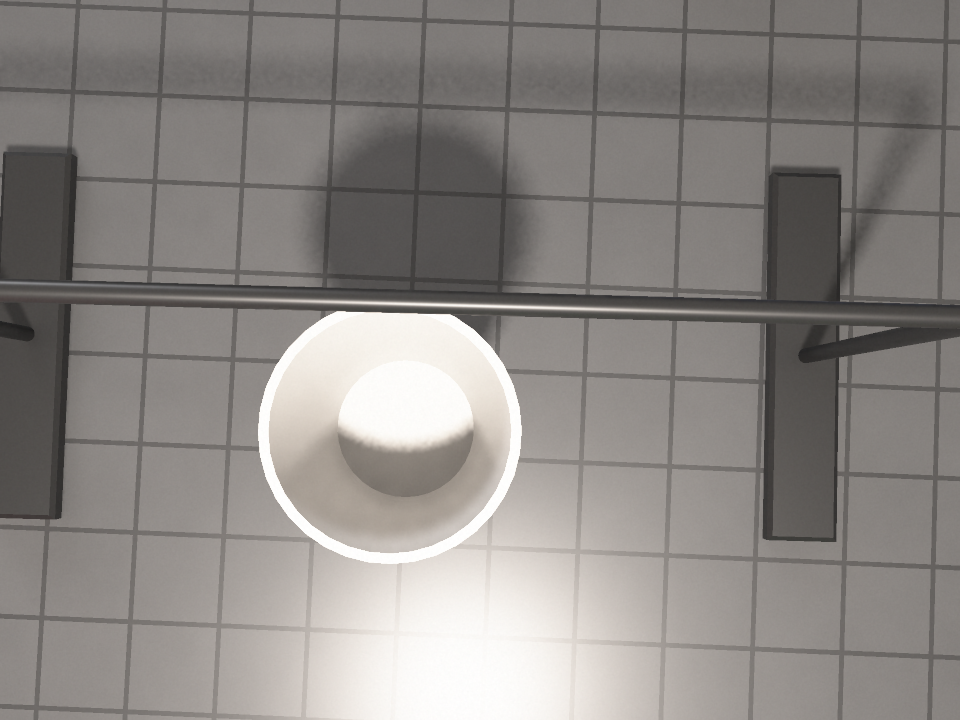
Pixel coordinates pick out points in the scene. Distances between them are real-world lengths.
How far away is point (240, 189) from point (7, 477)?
161 millimetres

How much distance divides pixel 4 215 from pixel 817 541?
0.380 metres

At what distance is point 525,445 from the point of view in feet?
1.752

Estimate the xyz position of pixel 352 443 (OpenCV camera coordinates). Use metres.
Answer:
(-0.045, 0.029, 0.423)

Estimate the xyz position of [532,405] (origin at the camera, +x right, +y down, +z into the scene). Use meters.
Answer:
(0.023, 0.020, 0.535)

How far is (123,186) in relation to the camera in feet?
1.773

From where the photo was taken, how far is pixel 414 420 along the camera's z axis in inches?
16.67

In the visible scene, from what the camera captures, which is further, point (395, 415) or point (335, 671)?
point (335, 671)

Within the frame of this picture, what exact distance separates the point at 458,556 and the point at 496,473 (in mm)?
179

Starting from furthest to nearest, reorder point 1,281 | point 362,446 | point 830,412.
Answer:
1. point 830,412
2. point 362,446
3. point 1,281

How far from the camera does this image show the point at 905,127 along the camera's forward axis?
0.540 meters

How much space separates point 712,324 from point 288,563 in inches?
8.46

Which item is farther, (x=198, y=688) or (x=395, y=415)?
(x=198, y=688)

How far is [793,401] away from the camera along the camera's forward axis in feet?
1.714

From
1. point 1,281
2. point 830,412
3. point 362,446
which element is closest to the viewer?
point 1,281

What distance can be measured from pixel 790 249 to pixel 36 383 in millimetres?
332

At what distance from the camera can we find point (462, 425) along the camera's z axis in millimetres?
423

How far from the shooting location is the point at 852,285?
53.7cm

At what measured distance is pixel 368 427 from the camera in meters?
0.423

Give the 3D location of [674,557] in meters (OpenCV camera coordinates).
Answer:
(0.085, 0.087, 0.531)

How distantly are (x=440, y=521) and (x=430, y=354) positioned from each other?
0.200 feet

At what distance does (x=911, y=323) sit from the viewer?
325 millimetres

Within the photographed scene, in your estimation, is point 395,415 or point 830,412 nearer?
point 395,415
